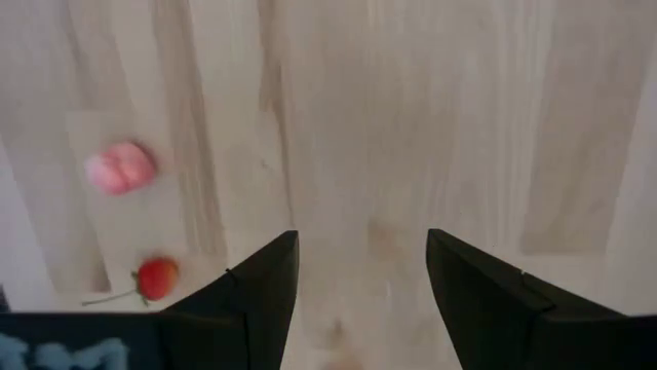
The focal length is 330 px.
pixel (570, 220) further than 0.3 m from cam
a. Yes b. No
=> b
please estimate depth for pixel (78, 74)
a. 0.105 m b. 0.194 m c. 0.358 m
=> b
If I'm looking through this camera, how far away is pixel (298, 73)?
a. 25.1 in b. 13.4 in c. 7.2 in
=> c
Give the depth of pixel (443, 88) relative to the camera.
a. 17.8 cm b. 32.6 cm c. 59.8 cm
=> a
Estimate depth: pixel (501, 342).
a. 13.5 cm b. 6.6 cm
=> b
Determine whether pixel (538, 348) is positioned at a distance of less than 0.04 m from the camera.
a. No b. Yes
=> a
